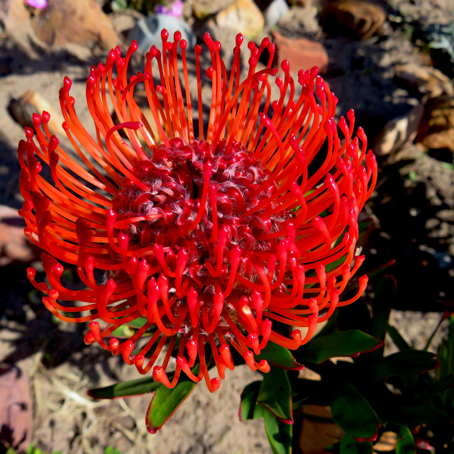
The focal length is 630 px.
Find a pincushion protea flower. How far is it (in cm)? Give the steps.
Pixel: (197, 209)
Endpoints: (27, 232), (373, 184)
Size in pixels = sqrt((373 - 27)^2 + (232 - 184)^2) = 349 px
Actual size: about 10.3 cm
Depth = focal length * actual size / size in pixels = 630 * 10.3 / 349 = 18.6 cm
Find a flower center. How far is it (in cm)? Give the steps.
Pixel: (200, 222)
Endpoints: (190, 142), (210, 330)
Size in pixels = sqrt((210 - 190)^2 + (330 - 142)^2) = 189 px
Actual size: about 5.5 cm
Depth = focal length * actual size / size in pixels = 630 * 5.5 / 189 = 18.3 cm
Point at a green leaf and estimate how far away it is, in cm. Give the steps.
Pixel: (337, 345)
Endpoints: (297, 353), (379, 339)
Size in pixels = sqrt((379 - 297)^2 + (353 - 339)^2) = 83 px
Actual size: about 2.5 cm
Depth = focal length * actual size / size in pixels = 630 * 2.5 / 83 = 19.0 cm
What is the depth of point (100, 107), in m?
0.196
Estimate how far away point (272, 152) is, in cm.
20.8
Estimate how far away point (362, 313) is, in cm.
22.9
